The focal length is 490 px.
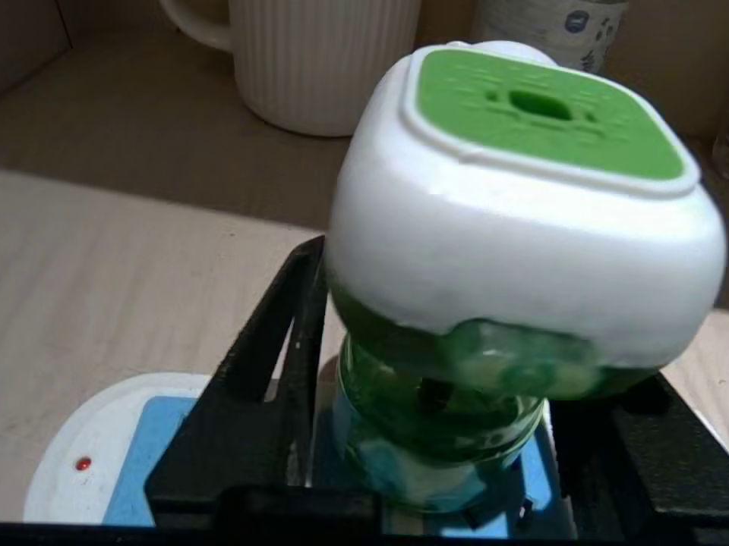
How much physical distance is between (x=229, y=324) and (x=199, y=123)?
130 mm

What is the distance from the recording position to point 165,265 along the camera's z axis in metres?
0.207

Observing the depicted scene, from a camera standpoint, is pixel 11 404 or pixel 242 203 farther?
pixel 242 203

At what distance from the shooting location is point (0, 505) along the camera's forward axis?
144 mm

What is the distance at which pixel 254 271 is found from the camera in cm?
20.8

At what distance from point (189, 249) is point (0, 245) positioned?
0.074 m

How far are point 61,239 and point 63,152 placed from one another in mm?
56

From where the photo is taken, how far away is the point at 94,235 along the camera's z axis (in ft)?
0.705

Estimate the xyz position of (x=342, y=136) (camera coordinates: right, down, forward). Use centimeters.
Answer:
(-1.2, -7.4, 26.5)

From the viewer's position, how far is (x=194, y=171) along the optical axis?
9.57 inches

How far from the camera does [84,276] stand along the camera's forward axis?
7.85 inches

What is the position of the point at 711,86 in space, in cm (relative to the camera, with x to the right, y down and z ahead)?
(20.8, -11.2, 28.2)

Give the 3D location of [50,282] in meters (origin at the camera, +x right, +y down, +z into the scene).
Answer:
(-0.122, 0.004, 0.196)

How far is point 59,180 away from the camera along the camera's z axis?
9.10 inches

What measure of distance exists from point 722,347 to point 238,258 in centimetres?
20.4

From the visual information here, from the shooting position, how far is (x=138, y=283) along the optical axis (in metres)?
0.199

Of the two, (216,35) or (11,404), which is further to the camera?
(216,35)

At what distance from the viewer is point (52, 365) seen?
0.559ft

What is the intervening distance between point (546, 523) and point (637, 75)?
0.267 metres

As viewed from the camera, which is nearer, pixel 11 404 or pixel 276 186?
pixel 11 404

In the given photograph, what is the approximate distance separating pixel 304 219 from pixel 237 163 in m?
0.050
